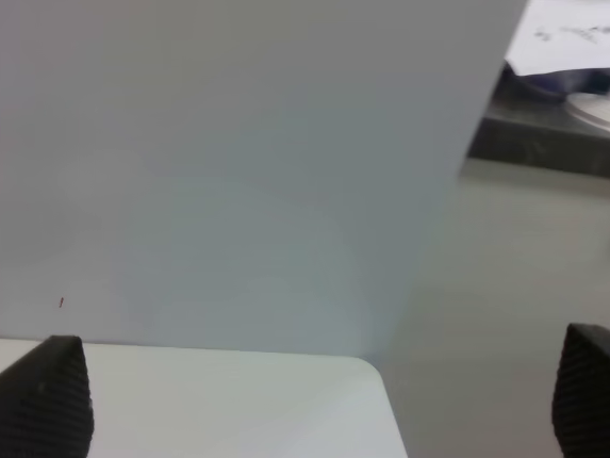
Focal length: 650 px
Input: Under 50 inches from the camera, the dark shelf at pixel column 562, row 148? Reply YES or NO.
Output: YES.
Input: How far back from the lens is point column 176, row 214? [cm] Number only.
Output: 50.8
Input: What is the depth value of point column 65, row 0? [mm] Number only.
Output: 401
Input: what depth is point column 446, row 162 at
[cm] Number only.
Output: 51.4
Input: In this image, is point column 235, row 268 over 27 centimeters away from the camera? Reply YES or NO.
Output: YES.
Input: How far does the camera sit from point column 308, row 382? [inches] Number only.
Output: 23.4
